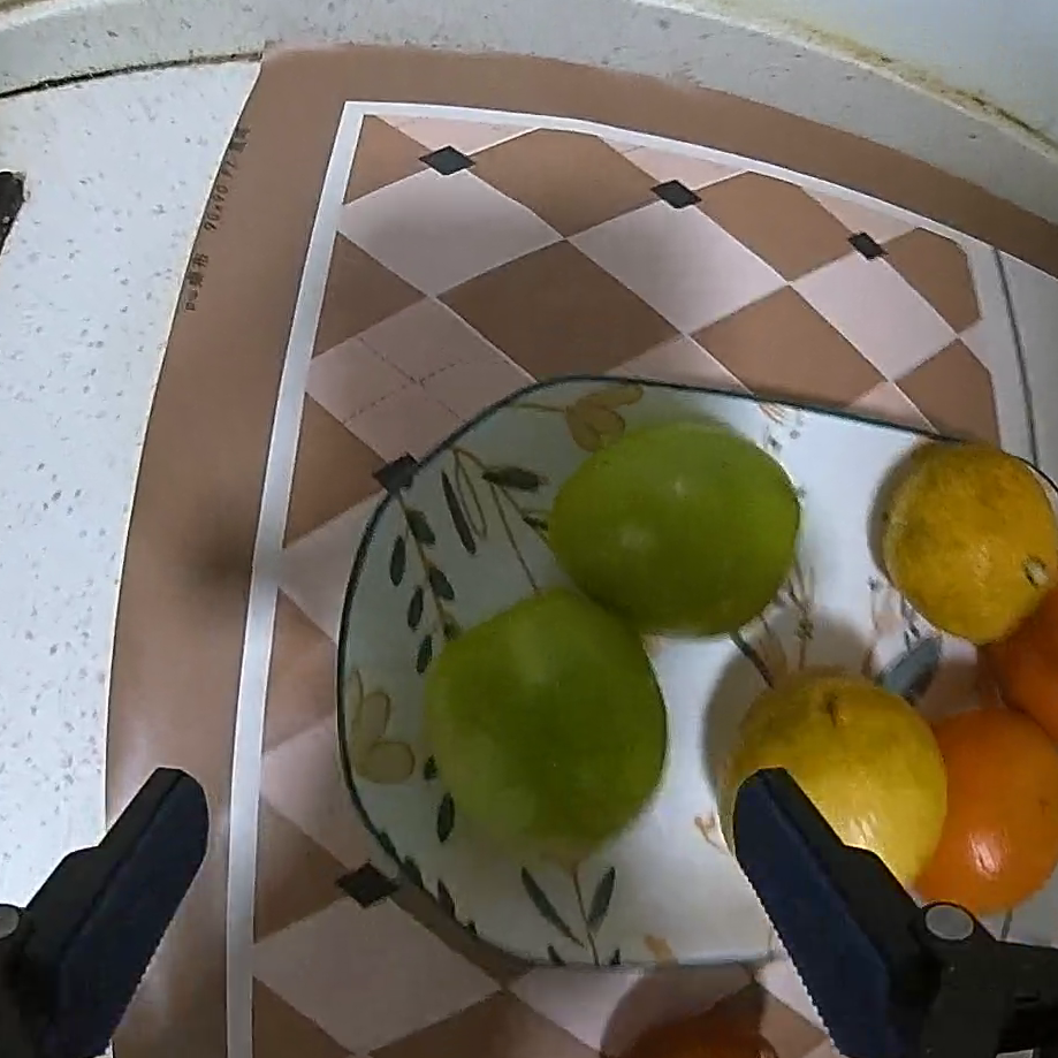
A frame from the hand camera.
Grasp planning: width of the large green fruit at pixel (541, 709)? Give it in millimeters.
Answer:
51 millimeters
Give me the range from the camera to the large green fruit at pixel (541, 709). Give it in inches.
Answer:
5.5 inches
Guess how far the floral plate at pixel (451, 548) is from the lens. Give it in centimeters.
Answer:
18.7 centimeters
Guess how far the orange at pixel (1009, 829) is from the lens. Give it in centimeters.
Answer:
14.3 centimeters
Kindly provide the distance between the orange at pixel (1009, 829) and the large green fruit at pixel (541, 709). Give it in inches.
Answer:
5.6 inches
